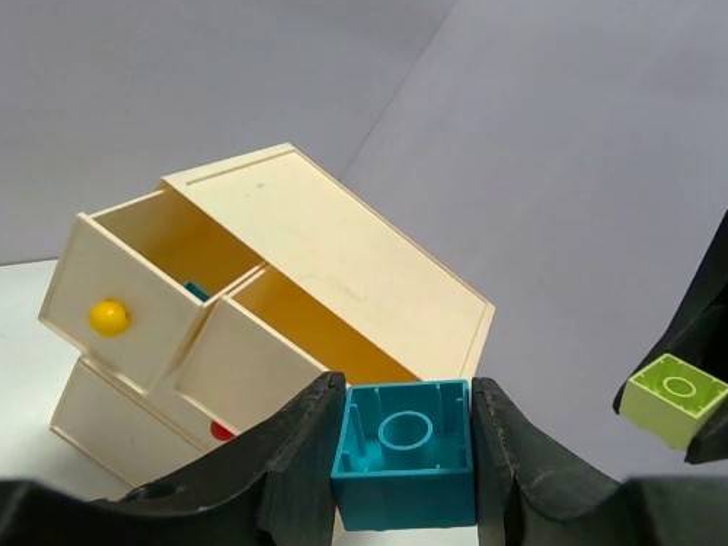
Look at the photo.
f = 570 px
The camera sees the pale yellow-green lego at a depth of 239 millimeters.
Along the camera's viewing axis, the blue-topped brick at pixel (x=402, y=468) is 131 millimeters out.
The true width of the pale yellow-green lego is 33 millimeters.
